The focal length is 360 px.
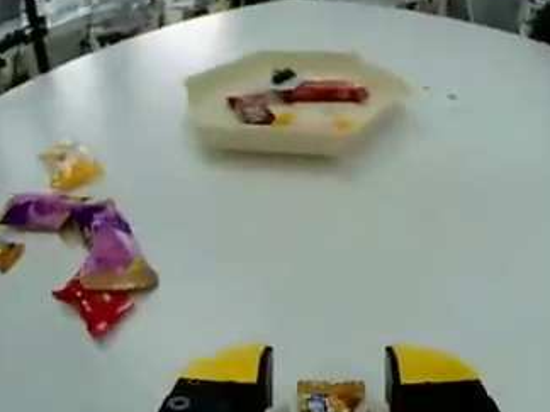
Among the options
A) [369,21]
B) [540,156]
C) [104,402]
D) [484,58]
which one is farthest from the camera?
[369,21]

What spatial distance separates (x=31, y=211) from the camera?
222 mm

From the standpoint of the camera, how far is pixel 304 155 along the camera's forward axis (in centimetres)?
27.2

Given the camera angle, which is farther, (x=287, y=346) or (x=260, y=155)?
(x=260, y=155)

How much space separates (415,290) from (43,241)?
240 mm

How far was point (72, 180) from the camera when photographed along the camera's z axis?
26.3 centimetres

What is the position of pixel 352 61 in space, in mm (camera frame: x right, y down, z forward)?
(83, -161, 370)

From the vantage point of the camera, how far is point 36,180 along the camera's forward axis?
28.0cm

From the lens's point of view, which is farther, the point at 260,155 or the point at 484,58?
the point at 484,58

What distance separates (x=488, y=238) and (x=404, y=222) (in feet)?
0.173

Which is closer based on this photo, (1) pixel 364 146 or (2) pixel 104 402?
(2) pixel 104 402

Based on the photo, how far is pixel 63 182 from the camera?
26.1 cm

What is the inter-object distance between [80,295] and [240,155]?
16.2 centimetres

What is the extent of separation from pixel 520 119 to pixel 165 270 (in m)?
0.357

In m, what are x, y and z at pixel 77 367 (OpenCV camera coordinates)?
(-0.100, 0.079, 0.145)

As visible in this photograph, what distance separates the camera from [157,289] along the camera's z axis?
0.183 m

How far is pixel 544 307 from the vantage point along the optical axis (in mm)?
142

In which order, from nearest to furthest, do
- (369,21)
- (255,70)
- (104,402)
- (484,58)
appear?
(104,402), (255,70), (484,58), (369,21)

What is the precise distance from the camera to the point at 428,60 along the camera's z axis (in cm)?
45.7

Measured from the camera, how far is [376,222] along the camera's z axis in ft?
0.684

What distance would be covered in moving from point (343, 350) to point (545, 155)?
25.5cm

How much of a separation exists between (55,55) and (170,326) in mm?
2613

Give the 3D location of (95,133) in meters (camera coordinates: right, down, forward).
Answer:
(-0.191, -0.072, 0.341)
